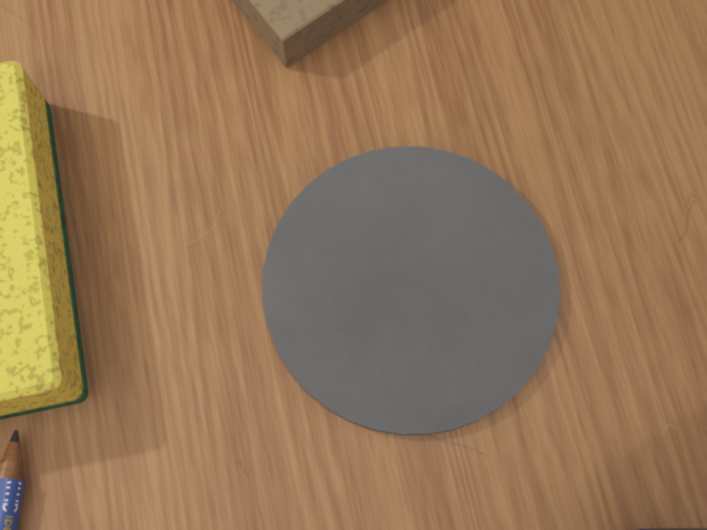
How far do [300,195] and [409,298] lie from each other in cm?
5.3

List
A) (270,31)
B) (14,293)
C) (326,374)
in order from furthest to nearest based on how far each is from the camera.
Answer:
(270,31) → (326,374) → (14,293)

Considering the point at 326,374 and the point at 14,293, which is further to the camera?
the point at 326,374

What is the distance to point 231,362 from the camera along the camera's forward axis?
316 mm

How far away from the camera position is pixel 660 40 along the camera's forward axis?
34.9cm

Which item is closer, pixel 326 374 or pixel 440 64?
pixel 326 374

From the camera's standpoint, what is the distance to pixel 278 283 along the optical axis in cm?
31.9

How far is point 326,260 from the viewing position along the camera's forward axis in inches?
12.64

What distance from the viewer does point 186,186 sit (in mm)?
333

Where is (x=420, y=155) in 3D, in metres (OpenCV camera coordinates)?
(0.024, -0.039, 0.332)

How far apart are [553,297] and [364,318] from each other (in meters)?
0.065

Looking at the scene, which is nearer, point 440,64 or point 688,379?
point 688,379

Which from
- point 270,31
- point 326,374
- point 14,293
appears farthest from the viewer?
point 270,31

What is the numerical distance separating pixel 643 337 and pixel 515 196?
0.065 m

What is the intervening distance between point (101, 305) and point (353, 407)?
0.094 m

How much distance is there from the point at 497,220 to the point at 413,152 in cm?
3.8

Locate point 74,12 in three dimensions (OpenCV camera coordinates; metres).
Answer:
(-0.105, -0.095, 0.351)

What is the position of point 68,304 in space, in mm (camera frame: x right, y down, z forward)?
(-94, 13, 309)

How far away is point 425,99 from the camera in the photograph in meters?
0.342

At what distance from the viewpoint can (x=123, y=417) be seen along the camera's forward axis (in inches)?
12.23

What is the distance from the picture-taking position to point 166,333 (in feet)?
1.044

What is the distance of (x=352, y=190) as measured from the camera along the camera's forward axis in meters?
0.328

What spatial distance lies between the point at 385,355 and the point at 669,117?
137 millimetres
